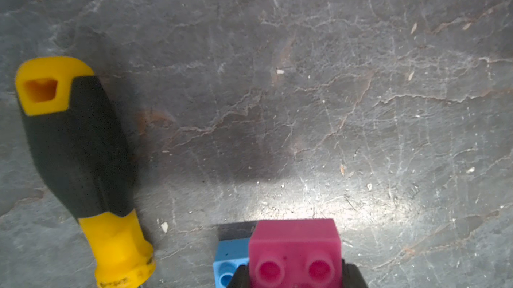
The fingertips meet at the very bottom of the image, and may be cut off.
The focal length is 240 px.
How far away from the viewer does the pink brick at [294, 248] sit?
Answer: 8.2 centimetres.
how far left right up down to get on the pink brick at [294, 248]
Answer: 0.0 centimetres right; 2.2 centimetres up.
